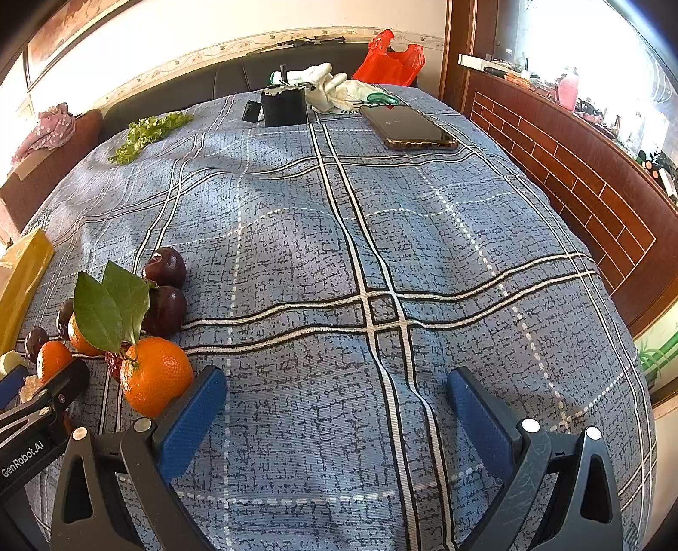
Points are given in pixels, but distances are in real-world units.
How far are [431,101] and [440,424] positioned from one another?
46.4 cm

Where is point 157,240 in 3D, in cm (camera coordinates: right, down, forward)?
(-13.6, -2.8, 16.4)

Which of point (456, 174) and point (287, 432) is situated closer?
point (287, 432)

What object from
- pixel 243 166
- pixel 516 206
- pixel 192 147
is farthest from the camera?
pixel 192 147

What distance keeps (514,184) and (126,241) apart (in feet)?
1.067

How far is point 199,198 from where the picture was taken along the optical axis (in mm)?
188

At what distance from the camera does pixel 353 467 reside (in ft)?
0.245

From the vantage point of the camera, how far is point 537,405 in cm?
8.0

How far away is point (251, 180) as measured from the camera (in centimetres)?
18.7

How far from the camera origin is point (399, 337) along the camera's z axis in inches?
4.17

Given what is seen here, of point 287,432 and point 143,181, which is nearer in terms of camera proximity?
point 287,432

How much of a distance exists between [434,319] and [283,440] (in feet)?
0.274

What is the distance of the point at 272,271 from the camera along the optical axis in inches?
5.38

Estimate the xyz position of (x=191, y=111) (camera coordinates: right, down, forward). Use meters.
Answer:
(-0.302, -0.347, 0.408)

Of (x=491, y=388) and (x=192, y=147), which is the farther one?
(x=192, y=147)

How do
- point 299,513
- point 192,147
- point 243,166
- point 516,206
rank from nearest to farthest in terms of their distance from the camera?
point 299,513
point 516,206
point 243,166
point 192,147

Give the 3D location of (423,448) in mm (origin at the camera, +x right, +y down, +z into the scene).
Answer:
(30, 61, 76)

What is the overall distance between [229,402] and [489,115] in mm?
1185

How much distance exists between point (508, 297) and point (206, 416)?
14.9 cm

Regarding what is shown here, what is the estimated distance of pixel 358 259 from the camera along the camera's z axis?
13.2 centimetres

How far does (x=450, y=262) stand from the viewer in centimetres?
14.1

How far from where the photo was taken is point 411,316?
0.113 m

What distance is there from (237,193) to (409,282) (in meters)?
0.134
